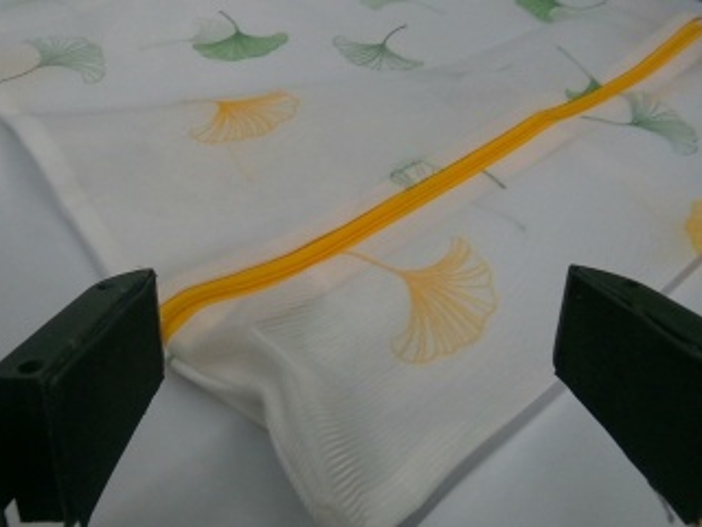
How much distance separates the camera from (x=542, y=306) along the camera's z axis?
0.171m

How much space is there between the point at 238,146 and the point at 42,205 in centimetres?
8.1

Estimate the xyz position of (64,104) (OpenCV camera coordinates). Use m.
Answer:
(-0.134, -0.075, 0.211)

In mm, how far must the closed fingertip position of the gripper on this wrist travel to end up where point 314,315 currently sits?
45

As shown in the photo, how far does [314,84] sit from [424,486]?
194 millimetres

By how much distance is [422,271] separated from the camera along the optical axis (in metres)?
0.174

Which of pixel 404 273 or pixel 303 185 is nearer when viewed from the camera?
pixel 404 273

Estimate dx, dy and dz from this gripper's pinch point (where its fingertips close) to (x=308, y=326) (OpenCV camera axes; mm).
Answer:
(-14, 13, 39)

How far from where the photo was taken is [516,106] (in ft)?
0.815

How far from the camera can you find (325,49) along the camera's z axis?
268 mm

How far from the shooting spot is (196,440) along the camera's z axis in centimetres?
12.4

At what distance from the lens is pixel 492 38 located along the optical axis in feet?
0.970

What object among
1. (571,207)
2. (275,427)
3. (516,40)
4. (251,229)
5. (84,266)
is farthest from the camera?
(516,40)

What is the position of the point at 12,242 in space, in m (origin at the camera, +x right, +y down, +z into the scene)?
(-0.120, -0.007, 0.158)

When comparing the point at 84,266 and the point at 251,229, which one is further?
the point at 251,229

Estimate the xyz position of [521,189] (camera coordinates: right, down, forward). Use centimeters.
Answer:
(7.1, -3.1, 20.8)

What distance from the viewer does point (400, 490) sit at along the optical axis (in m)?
0.124

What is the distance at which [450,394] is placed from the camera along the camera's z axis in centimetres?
14.5

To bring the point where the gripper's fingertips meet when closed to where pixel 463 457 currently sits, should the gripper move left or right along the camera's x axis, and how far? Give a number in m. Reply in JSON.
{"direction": "right", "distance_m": 0.031}

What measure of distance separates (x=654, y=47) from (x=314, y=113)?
227 millimetres

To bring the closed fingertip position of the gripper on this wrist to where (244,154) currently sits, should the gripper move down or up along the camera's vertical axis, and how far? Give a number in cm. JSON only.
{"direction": "up", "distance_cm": 5.4}

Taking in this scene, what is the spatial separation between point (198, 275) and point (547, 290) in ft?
0.404

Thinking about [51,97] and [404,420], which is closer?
[404,420]

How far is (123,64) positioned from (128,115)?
0.046 metres

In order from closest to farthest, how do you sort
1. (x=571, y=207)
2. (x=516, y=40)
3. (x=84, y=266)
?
(x=84, y=266), (x=571, y=207), (x=516, y=40)

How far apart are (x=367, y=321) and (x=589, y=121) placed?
170 mm

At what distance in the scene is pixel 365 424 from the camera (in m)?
0.135
